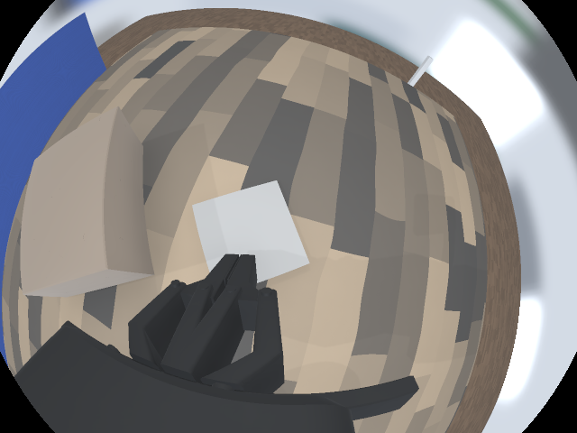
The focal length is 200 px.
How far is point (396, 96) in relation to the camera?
243mm

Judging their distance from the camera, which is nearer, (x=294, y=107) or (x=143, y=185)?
(x=143, y=185)

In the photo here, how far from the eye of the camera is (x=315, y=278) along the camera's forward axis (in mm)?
138

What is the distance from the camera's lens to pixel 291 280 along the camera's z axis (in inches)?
5.28

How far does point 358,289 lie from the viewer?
140 mm

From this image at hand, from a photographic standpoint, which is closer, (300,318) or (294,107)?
(300,318)

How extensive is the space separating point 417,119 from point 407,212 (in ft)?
0.59

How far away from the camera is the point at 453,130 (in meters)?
0.26

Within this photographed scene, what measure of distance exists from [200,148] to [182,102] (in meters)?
0.07

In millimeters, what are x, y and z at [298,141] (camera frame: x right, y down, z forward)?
(10, -69, 173)

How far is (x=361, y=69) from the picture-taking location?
0.25 meters

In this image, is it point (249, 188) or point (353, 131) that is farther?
point (353, 131)

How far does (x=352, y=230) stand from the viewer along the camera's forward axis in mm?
155

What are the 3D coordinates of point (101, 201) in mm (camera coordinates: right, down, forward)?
(-100, -8, 72)

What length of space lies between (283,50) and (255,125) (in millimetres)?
185

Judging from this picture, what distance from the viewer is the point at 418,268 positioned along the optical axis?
0.16 m

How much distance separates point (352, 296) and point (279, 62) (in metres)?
0.29
